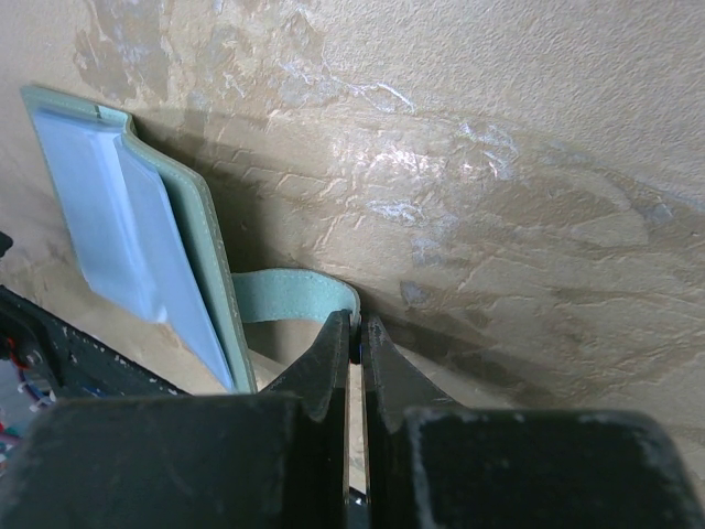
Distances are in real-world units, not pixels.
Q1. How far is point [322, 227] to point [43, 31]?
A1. Measured point to point, point [322, 227] and point [43, 31] are 15.1 centimetres apart.

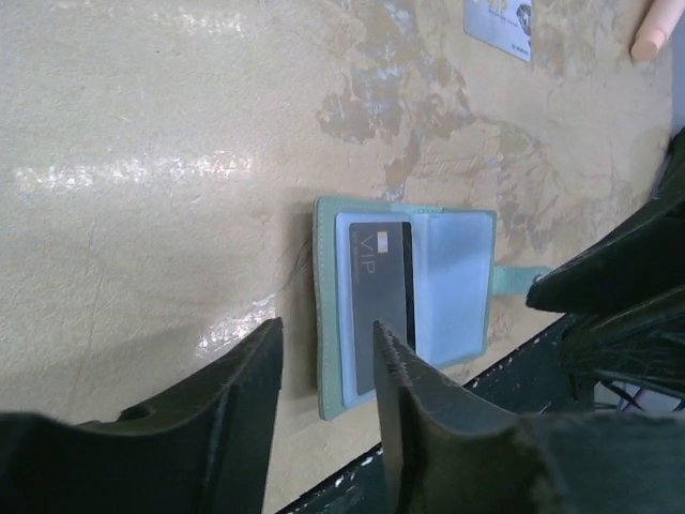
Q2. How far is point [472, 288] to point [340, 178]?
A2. Measured point to point, point [472, 288] and point [340, 178] are 11.9 centimetres apart.

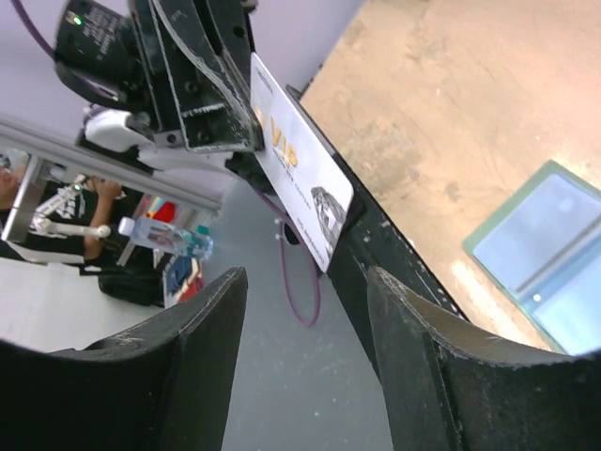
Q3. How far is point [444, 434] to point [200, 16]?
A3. Measured point to point, point [444, 434] and point [200, 16] are 22.7 centimetres apart.

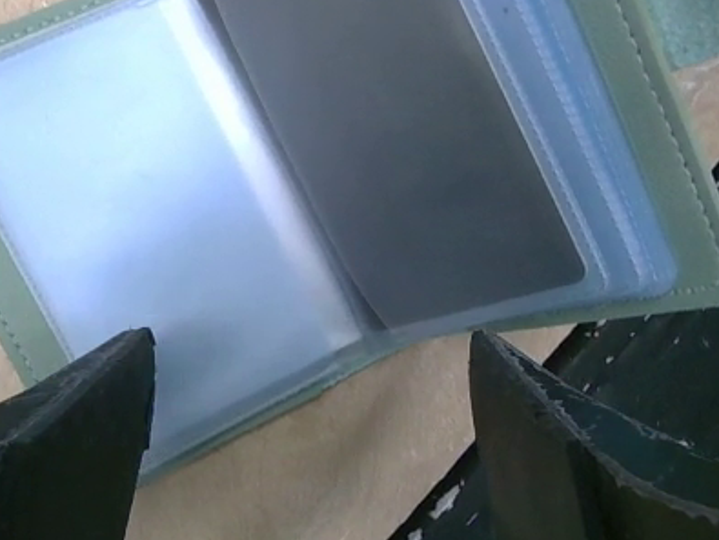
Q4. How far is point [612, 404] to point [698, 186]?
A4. Measured point to point, point [612, 404] and point [698, 186] are 8.4 centimetres apart.

